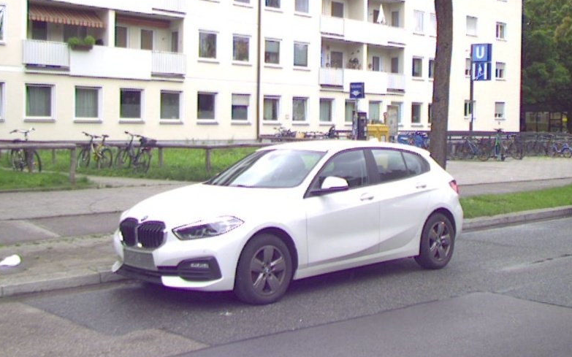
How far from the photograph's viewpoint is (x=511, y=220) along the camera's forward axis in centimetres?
1296

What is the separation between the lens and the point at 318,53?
4073 cm

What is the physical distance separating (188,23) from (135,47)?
2.78m

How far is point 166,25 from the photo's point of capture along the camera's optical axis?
34.6m

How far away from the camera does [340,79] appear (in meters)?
42.1

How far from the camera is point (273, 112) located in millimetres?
43359

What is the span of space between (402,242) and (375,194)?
69 cm

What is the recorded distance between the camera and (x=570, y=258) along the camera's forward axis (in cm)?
901

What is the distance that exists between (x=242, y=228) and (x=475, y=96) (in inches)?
1913

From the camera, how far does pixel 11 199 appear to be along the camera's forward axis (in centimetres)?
1210

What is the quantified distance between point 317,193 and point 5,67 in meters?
24.3

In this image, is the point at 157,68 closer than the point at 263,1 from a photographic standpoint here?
Yes

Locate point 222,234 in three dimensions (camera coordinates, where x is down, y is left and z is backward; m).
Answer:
(0.46, 0.56, -6.33)

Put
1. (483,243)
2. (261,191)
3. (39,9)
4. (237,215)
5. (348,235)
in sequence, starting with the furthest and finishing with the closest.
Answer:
(39,9)
(483,243)
(348,235)
(261,191)
(237,215)

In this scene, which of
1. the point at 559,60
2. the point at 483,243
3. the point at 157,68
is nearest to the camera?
the point at 483,243

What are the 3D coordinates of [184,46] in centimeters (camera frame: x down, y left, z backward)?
(-609, 488, -3417)

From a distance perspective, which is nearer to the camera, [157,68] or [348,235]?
[348,235]

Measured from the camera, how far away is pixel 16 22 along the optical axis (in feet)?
92.7

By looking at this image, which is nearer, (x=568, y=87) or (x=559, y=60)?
(x=559, y=60)

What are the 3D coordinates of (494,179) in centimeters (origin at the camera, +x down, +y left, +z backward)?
(0, -542, -1920)

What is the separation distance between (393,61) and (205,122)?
669 inches

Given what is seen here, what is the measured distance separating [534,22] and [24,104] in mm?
45281

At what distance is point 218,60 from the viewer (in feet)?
117
